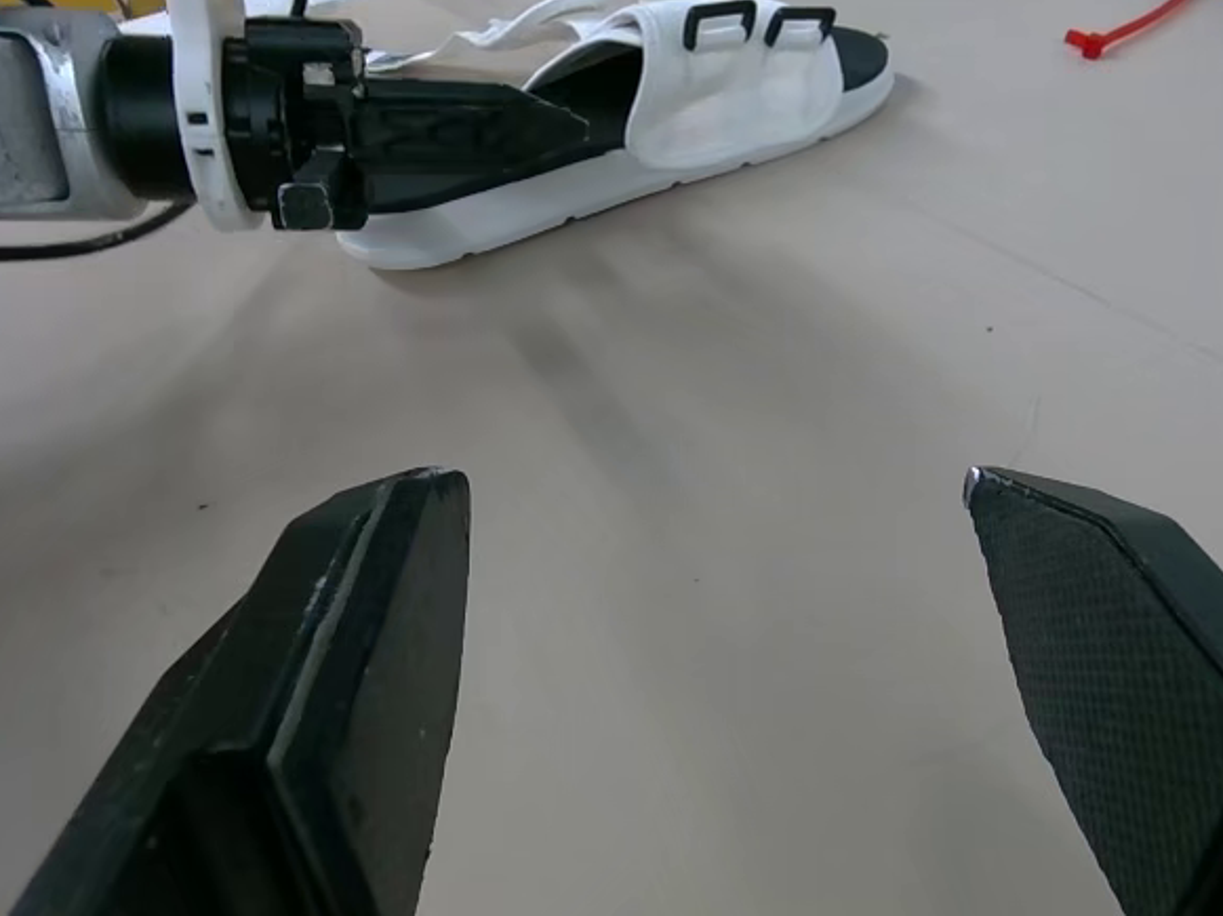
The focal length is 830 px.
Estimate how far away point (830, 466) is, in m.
0.231
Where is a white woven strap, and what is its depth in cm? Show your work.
Pixel: (744, 78)
Opposite edges: (682, 0), (687, 166)
Span in pixels = √((687 − 682)² + (166 − 0)²) = 166 px
True span ≈ 6.4 cm
Distance = focal length × true span ÷ span in pixels = 830 × 6.4 ÷ 166 = 32.0 cm
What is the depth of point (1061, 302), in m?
0.274
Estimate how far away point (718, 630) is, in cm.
19.3
